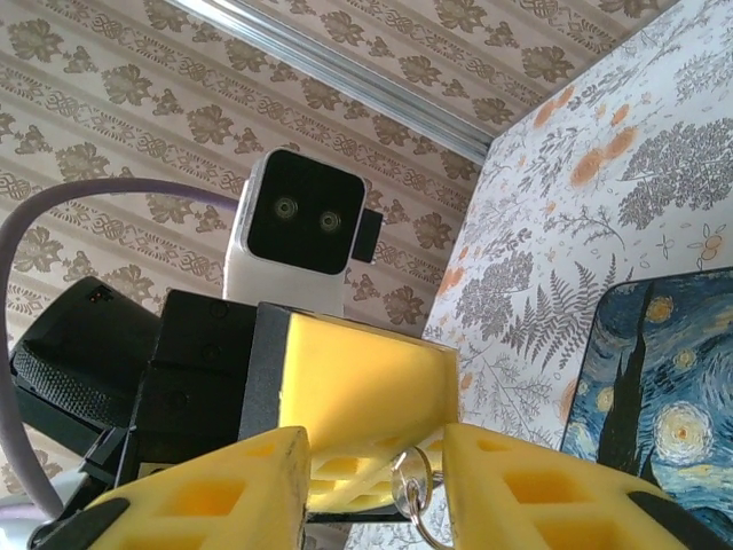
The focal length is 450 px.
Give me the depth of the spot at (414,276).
That's 77.4 centimeters.

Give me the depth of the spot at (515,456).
That's 7.5 centimeters.

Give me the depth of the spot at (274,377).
That's 10.7 centimeters.

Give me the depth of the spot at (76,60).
That's 67.7 centimeters.

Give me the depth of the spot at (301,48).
That's 73.7 centimeters.

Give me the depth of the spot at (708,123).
That's 31.6 centimeters.

